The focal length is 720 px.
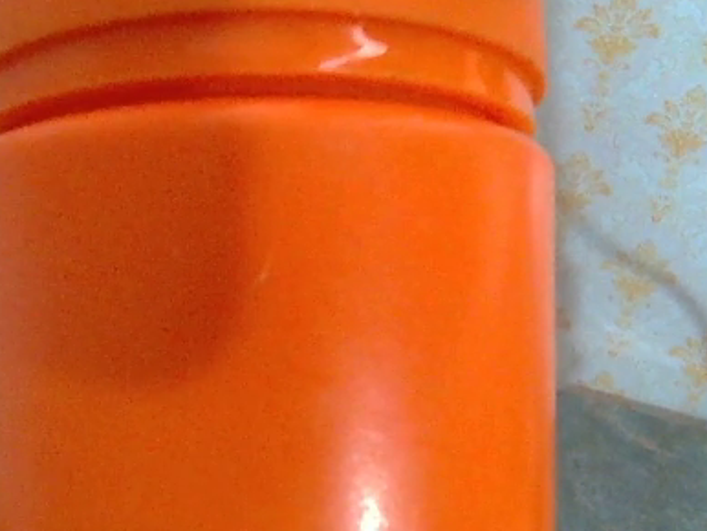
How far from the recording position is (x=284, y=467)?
0.159 feet

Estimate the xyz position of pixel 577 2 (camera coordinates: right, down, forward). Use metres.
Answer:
(0.173, -0.204, 0.600)

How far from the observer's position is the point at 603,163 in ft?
2.05

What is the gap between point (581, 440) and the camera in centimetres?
54.5

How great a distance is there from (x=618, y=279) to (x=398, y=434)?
63.3cm

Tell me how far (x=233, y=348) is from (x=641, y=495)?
0.50 meters

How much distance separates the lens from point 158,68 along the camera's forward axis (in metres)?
0.05

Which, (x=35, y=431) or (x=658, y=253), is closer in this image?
(x=35, y=431)

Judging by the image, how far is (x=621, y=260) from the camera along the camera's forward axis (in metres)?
0.64

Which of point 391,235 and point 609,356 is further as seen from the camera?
point 609,356

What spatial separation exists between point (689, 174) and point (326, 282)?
2.046ft

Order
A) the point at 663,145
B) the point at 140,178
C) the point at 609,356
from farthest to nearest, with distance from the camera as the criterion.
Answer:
the point at 609,356, the point at 663,145, the point at 140,178

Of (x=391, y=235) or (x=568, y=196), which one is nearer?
(x=391, y=235)

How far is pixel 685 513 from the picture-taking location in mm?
478

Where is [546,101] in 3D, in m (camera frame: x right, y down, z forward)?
(0.157, -0.134, 0.626)

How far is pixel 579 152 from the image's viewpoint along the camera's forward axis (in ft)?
2.06

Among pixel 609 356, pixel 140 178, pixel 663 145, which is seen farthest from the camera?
pixel 609 356

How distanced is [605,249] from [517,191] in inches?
24.20

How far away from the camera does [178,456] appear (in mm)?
48

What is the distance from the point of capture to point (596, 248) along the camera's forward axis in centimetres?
64.4

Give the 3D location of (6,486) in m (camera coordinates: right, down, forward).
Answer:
(-0.027, 0.017, 0.052)

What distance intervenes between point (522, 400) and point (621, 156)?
60.3 centimetres
